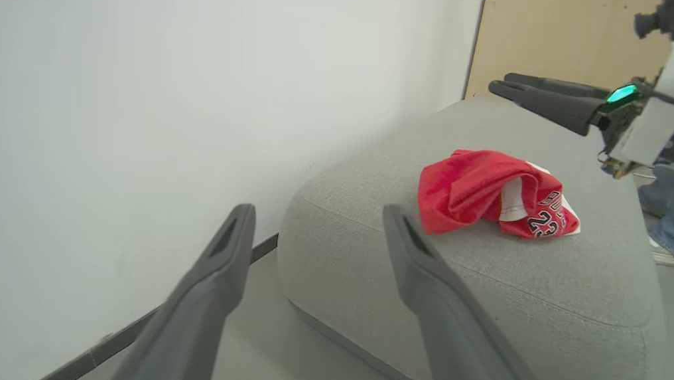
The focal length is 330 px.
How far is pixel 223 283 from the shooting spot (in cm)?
8.0

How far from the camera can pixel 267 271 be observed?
89.0 centimetres

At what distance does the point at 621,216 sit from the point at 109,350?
3.218ft

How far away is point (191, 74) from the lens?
0.612m

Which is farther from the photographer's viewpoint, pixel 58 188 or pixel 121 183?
pixel 121 183

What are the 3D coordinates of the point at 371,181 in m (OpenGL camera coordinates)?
(0.061, 0.015, -0.575)

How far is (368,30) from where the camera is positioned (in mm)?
1018

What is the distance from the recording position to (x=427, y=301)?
0.073m

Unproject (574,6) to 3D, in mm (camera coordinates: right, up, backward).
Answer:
(1207, 929, -1610)

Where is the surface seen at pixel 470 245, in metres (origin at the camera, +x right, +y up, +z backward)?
(0.181, -0.075, -0.440)

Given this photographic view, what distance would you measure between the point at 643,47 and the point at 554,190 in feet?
5.774

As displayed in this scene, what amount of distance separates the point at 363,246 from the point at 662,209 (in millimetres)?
1190

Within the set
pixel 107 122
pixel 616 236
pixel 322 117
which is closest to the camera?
pixel 616 236

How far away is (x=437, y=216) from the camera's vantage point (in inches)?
17.12

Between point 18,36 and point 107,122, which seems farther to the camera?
point 107,122

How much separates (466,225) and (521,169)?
0.113 m

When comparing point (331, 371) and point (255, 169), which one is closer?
point (331, 371)

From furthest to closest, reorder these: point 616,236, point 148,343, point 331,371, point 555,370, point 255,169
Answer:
point 255,169 > point 331,371 > point 616,236 > point 555,370 > point 148,343

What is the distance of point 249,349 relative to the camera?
67.2cm

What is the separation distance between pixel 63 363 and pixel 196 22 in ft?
2.297

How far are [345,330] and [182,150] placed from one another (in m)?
0.472

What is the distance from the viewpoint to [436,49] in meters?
1.468

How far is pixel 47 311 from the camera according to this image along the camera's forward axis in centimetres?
52.6
